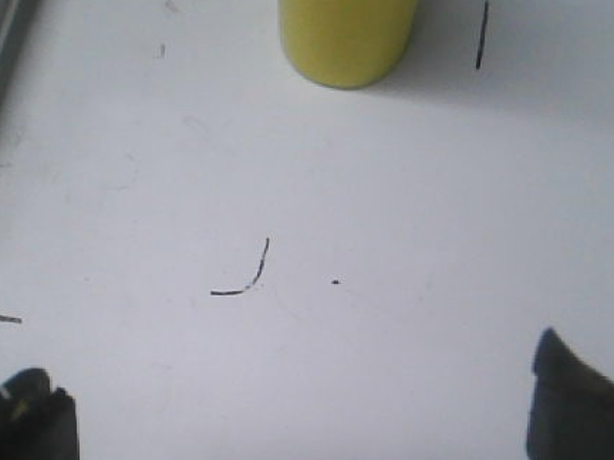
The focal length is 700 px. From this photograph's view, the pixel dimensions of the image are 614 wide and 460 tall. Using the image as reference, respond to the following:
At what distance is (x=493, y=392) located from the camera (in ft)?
0.986

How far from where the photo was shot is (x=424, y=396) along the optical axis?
299 millimetres

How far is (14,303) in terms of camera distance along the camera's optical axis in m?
0.308

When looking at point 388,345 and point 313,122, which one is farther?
point 313,122

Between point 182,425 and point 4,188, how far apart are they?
13.7cm

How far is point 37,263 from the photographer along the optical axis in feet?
1.027

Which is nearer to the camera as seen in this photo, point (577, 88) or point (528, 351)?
point (528, 351)

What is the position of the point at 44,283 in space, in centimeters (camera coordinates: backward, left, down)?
(-31.1, 11.7, 2.4)

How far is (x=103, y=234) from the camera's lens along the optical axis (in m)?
0.317

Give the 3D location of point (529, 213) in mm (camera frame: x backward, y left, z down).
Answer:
(-324, -101, -7)

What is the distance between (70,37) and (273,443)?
0.716 feet

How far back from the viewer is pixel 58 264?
1.027 ft

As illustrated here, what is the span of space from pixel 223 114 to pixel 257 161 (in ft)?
0.097

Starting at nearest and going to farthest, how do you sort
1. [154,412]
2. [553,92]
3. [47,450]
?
1. [47,450]
2. [154,412]
3. [553,92]

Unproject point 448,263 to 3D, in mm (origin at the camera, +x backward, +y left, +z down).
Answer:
(-316, -63, 15)

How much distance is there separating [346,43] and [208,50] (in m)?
0.085

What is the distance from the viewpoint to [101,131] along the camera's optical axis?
0.332 meters

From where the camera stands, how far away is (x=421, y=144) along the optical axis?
0.332 m

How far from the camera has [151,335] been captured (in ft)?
1.000

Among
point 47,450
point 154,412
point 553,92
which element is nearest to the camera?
point 47,450

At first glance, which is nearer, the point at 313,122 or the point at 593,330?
the point at 593,330

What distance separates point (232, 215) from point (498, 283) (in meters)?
0.123

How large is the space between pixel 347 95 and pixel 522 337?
5.39 inches
